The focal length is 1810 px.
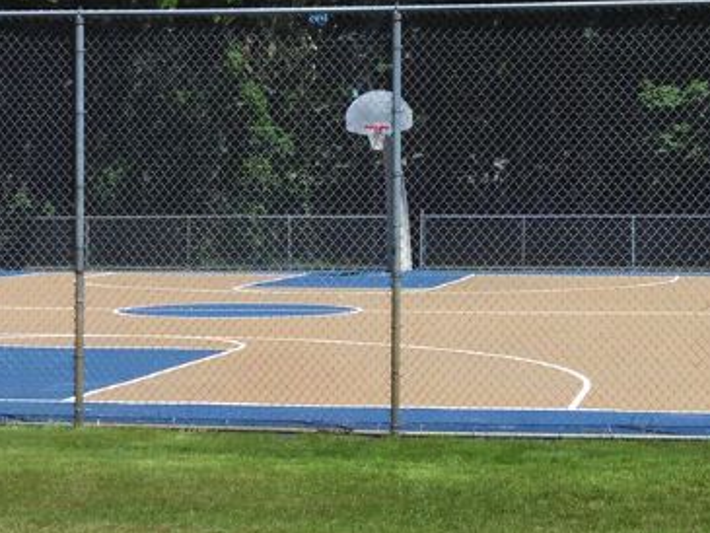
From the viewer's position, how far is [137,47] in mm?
37938

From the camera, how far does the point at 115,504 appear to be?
10008 mm

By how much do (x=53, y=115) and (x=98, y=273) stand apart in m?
4.95

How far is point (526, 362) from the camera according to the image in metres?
19.7

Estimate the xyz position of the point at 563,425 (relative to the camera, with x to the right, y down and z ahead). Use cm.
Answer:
(160, 122, 1399)

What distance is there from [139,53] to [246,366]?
17.0m

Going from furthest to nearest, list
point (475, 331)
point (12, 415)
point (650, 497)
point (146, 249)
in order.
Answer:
point (146, 249) → point (475, 331) → point (12, 415) → point (650, 497)

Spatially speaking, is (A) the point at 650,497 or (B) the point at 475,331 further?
(B) the point at 475,331

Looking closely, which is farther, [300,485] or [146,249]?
[146,249]

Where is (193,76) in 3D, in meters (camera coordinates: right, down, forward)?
(-3.21, -3.77, 35.94)

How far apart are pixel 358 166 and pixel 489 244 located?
6034 millimetres

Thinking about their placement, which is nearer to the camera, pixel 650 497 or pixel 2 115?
pixel 650 497

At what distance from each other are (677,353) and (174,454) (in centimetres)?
1039

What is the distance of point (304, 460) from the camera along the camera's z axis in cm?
1154

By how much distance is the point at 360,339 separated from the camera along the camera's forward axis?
2301 centimetres

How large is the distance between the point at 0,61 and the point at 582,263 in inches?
508

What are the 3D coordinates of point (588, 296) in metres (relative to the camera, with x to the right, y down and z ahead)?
(4.04, 0.52, 31.43)

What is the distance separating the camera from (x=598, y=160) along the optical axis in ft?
130

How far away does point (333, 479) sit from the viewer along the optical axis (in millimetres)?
10702

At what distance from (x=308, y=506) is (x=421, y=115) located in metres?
29.6

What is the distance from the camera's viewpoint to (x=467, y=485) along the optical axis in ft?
34.5

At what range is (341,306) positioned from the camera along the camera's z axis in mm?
29509

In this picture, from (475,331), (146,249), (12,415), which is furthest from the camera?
(146,249)
